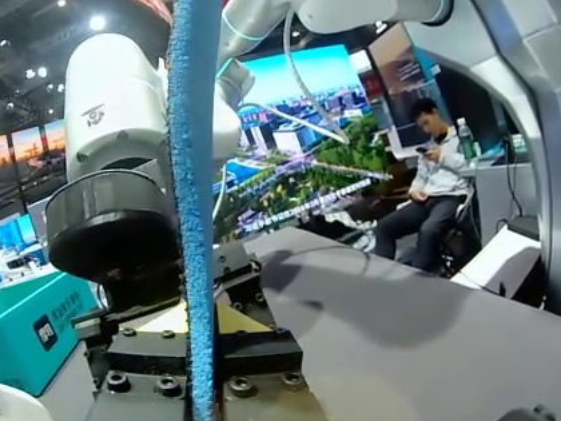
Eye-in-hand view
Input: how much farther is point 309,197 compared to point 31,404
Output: 2.47 m
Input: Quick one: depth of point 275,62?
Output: 2.40 m
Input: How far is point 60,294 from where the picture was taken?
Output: 0.42 m
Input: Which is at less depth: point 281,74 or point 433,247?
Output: Point 433,247
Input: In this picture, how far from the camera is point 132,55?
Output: 0.22 m
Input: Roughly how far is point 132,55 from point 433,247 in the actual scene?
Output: 1.50 m
